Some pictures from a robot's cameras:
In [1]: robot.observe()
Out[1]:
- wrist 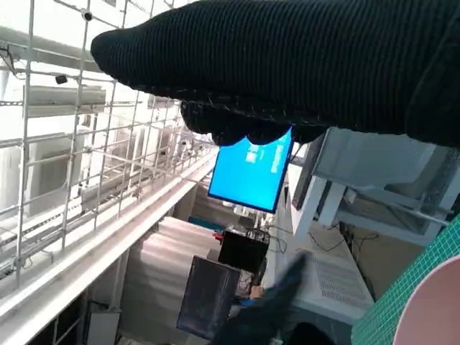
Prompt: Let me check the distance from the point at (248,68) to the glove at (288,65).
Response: Looks like 9 millimeters.

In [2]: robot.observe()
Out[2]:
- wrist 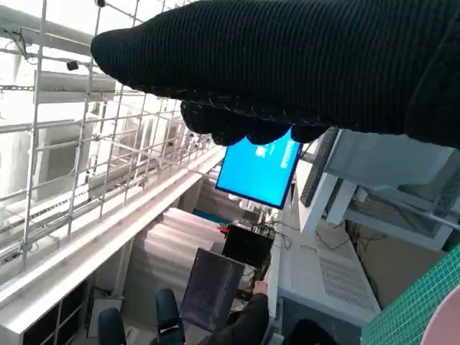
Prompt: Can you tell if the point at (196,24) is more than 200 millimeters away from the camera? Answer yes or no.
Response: No.

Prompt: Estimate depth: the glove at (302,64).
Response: Close to 57 millimeters.

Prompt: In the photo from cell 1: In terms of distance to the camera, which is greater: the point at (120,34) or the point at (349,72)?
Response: It would be the point at (120,34).

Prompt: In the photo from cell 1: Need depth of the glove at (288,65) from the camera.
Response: Looks like 60 millimeters.

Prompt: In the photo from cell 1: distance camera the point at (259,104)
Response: The point at (259,104) sits about 68 millimeters away.

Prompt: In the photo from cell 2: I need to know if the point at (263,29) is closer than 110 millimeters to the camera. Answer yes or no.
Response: Yes.

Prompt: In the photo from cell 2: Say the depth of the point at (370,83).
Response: Somewhere near 53 millimeters.

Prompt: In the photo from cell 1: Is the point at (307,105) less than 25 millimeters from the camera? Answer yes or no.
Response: No.

